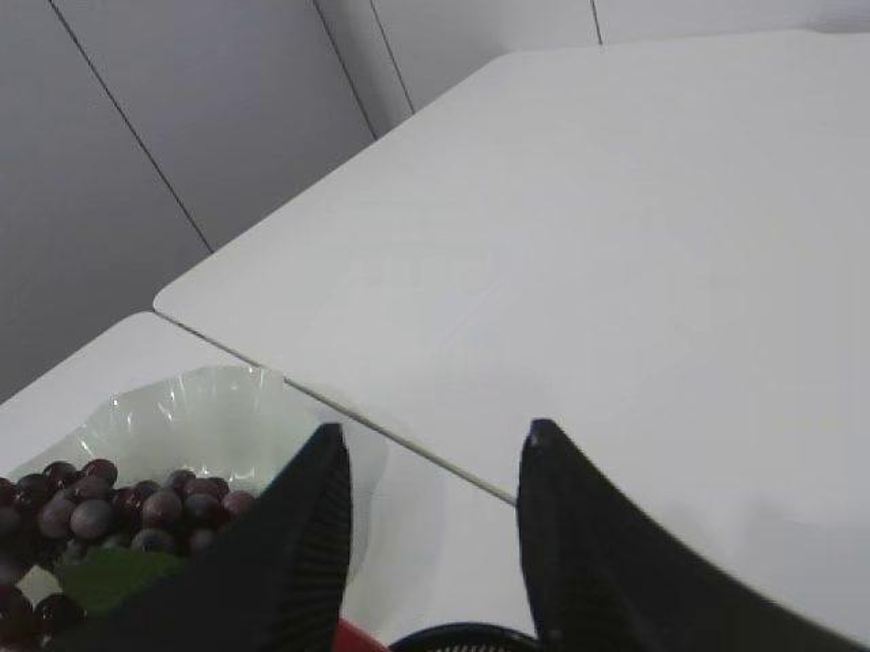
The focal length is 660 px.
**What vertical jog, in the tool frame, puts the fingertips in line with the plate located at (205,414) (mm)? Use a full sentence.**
The gripper's vertical error to the plate located at (205,414), expressed in its own frame, is 168 mm down.

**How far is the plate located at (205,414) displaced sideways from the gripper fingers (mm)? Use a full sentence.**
The sideways correction needed to align the end effector with the plate located at (205,414) is 138 mm left.

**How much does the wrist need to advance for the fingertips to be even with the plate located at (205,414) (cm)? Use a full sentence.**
Ignoring sideways offset, the plate located at (205,414) is ahead of the fingertips along the gripper's pointing direction by 25.9 cm.

